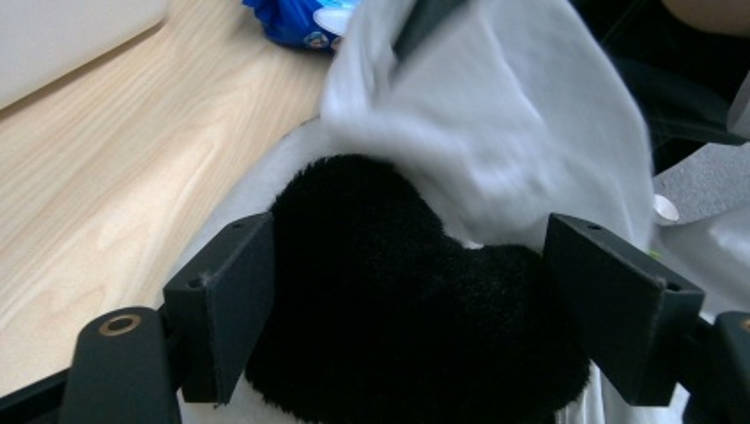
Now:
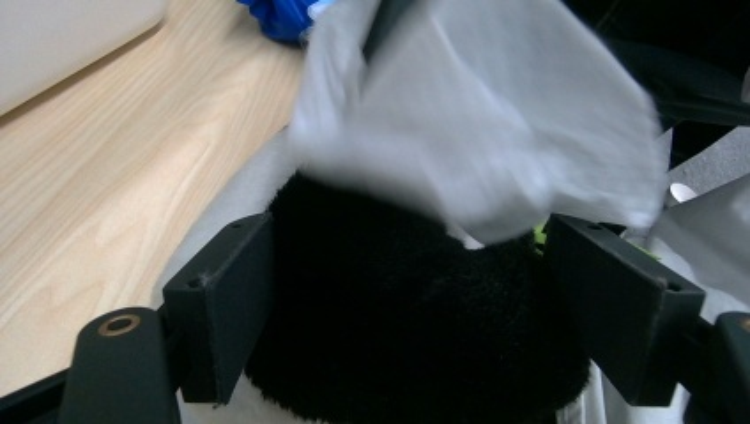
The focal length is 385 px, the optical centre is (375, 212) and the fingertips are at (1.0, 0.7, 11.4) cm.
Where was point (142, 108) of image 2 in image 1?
[144, 108]
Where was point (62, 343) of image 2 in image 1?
[63, 348]
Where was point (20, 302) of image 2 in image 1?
[18, 306]
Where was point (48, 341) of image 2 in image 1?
[48, 347]
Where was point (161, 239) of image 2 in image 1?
[164, 243]
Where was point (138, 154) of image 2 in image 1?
[140, 155]
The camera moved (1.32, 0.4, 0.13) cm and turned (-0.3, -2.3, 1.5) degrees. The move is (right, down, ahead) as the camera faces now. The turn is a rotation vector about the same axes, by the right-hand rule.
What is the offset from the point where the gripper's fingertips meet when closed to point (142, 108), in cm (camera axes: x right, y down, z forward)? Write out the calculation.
Match in image 1: (144, 108)
Lens distortion: small
With the camera's turn undone = (144, 108) rotated by (0.3, 2.3, -1.5) degrees = (162, 114)
Shift in x = 162 − 142 = 20 px
Pixels from centre = 162 − 375 = -213 px
Depth = (focal length × move right − pixels from centre × move ahead) ÷ shift = (385 × 1.32 − (-213) × 0.13) ÷ 20 = (508.2 − (-27.69)) ÷ 20 = 535.89 ÷ 20 = 26.8 cm
Right of the camera ≈ -16.4 cm
Down from the camera ≈ -7.3 cm
From the fingertips = (right, down, depth) − fingertips = (-16.4, -7.3, 26.8) − (1.0, 0.7, 11.4) = (-17.4, -8.0, 15.4) cm
Is that point where the fingertips would close? no
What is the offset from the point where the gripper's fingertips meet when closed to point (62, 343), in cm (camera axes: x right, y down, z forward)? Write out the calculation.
Match in image 1: (63, 348)
Lens distortion: small
With the camera's turn undone = (63, 348) rotated by (0.3, 2.3, -1.5) degrees = (92, 349)
Shift in x = 92 − 62 = 30 px
Pixels from centre = 92 − 375 = -283 px
Depth = (focal length × move right − pixels from centre × move ahead) ÷ shift = (385 × 1.32 − (-283) × 0.13) ÷ 30 = (508.2 − (-36.79)) ÷ 30 = 544.99 ÷ 30 = 18.2 cm
Right of the camera = (x − centre x) × depth ÷ focal length = (62 − 375) × 18.2 ÷ 385 = -14.8 cm
Down from the camera = (y − centre y) × depth ÷ focal length = (343 − 212) × 18.2 ÷ 385 = 6.2 cm
From the fingertips = (right, down, depth) − fingertips = (-14.8, 6.2, 18.2) − (1.0, 0.7, 11.4) = (-15.8, 5.5, 6.8) cm
Is that point where the fingertips would close? no
